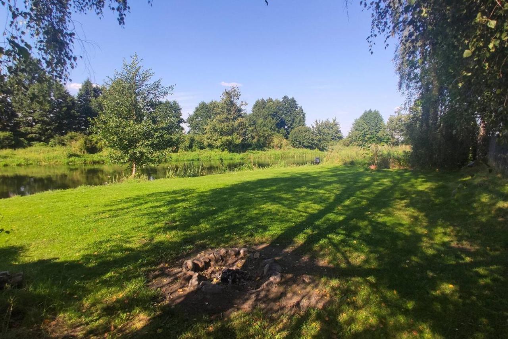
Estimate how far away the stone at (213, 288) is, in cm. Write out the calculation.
Endpoints: (200, 286), (224, 288)
True size ~ 30.6 cm
Size in the image = sqrt((224 - 200)**2 + (288 - 286)**2) = 24 px
Focal length ~ 260 px
Depth = focal length * true size / size in the image = 260 * 30.6 / 24 = 331.5 cm
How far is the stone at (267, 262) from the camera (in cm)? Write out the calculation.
Endpoints: (260, 264), (274, 258)
True size ~ 23.1 cm
Size in the image = sqrt((274 - 260)**2 + (264 - 258)**2) = 15 px
Depth = focal length * true size / size in the image = 260 * 23.1 / 15 = 400.4 cm
